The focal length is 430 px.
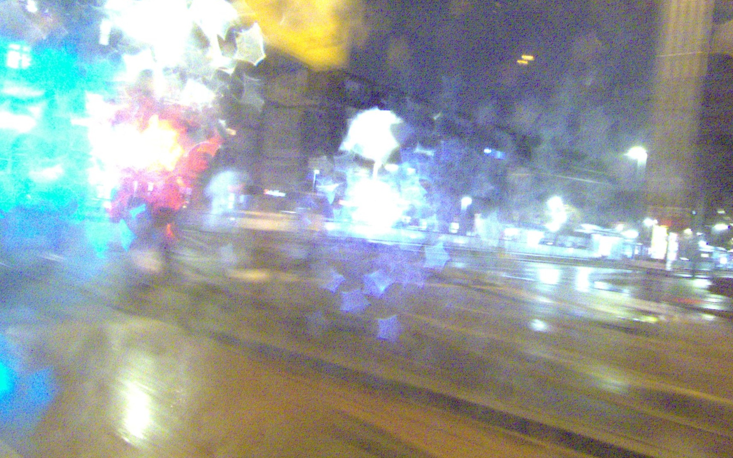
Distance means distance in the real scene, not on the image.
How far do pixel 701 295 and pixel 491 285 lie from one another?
40.9ft

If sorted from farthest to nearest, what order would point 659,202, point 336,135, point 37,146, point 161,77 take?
1. point 336,135
2. point 37,146
3. point 161,77
4. point 659,202

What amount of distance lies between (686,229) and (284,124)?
1724 centimetres

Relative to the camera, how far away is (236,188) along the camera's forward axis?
45559 mm

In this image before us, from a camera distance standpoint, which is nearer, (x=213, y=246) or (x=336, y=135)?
(x=213, y=246)

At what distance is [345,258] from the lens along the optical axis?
4850 millimetres

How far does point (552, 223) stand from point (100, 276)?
71.8 m

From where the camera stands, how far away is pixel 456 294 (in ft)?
30.1

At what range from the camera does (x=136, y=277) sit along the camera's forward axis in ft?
22.1

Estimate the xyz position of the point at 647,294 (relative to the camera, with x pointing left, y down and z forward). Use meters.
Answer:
(-4.53, 1.02, 6.77)

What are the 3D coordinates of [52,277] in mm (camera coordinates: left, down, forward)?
(5979, 887, 8450)

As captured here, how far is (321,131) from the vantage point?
44395 mm

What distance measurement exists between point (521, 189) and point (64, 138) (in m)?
35.8

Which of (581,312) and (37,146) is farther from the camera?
(37,146)

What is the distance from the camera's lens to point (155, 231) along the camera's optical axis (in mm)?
6548

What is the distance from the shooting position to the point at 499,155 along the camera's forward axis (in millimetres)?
68413

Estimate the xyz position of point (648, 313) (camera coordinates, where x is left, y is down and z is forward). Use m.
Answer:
(-4.52, 1.30, 6.72)

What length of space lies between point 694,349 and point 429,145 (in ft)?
166

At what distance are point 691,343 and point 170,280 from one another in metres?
8.38

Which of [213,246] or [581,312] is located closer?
[581,312]

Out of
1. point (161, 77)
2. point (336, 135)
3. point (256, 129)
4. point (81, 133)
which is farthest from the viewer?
point (256, 129)

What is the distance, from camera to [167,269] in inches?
271

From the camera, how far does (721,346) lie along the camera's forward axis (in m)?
7.00
